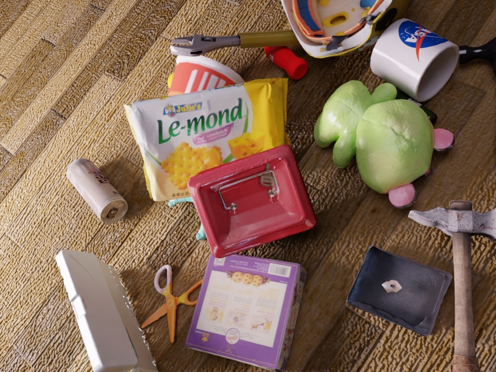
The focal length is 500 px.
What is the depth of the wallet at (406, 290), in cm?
66.0
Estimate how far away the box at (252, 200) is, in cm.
71.7
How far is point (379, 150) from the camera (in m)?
0.667
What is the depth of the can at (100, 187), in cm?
89.4
